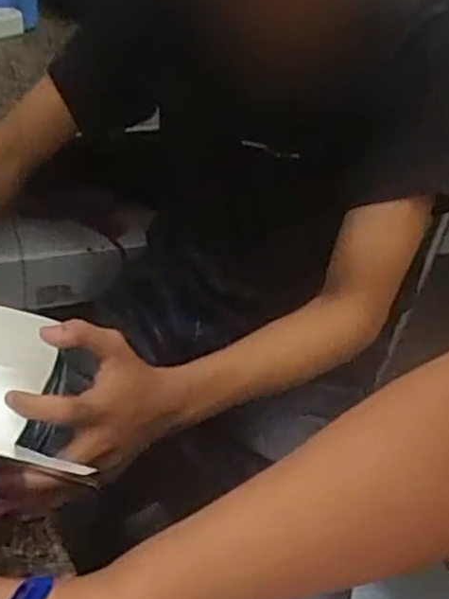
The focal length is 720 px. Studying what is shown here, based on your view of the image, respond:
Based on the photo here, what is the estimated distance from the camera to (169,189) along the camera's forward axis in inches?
47.67

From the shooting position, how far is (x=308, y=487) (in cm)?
40.6

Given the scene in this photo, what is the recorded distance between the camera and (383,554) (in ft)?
1.341

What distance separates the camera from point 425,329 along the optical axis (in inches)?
58.92

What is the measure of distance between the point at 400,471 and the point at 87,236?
0.865 m

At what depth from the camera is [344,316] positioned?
2.283 feet

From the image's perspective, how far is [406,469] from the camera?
15.86 inches

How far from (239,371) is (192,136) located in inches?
23.07

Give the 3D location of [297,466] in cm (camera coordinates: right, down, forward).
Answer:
(4.0, 9.4, 41.1)

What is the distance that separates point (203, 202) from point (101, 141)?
0.268m

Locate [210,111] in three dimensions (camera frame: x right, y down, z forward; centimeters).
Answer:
(-2.4, -27.9, 109.5)

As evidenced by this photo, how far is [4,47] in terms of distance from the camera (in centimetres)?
113.9

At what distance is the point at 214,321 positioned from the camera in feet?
2.886

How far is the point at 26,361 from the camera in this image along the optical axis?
575 mm

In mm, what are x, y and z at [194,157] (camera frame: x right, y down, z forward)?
(-51, -226, 1168)
